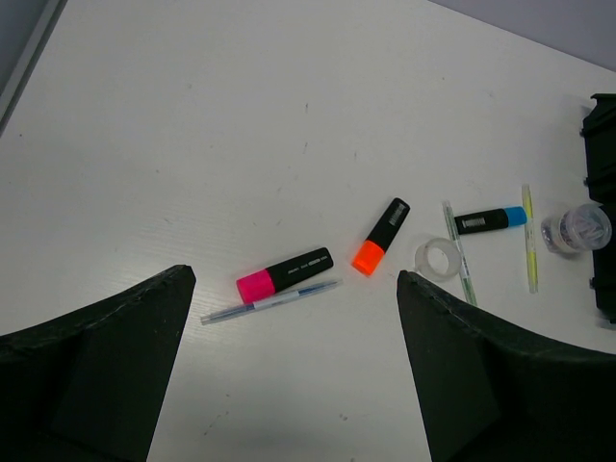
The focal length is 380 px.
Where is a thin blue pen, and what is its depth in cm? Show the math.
Pixel: (292, 295)
Edges: (201, 321), (341, 281)
Size in the image = √((341 - 201)² + (321 - 281)²) = 146 px
True size ≈ 15.2 cm
Depth = focal length · true size / size in the image = 380 · 15.2 / 146 = 39.6 cm
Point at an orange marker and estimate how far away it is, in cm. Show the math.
Pixel: (371, 254)
Edges: (371, 230), (391, 242)
Size in the image = √((391 - 371)² + (242 - 230)²) = 23 px
True size ≈ 2.6 cm
Depth = focal length · true size / size in the image = 380 · 2.6 / 23 = 43.0 cm
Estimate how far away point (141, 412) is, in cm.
10.8
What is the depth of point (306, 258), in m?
0.402
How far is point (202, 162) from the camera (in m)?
0.415
